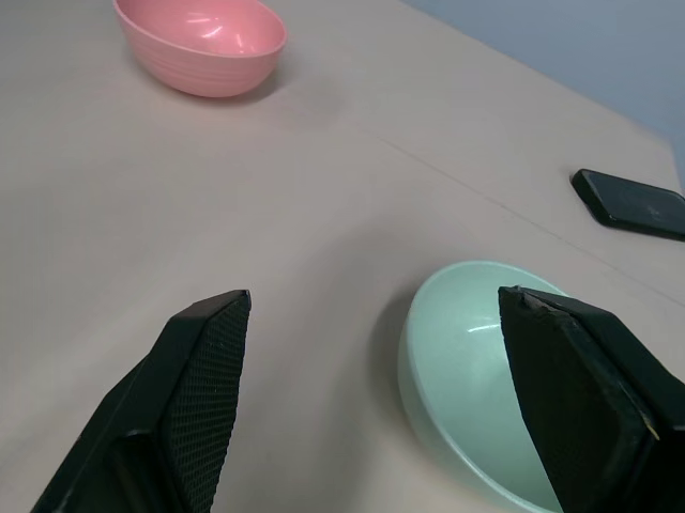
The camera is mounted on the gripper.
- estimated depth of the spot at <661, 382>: 60 millimeters
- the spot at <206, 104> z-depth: 349 millimeters
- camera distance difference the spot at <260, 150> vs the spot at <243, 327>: 237 millimeters
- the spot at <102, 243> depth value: 244 millimeters
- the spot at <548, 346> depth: 76 millimeters
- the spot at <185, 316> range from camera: 79 millimeters
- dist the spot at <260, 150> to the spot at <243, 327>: 260 millimeters
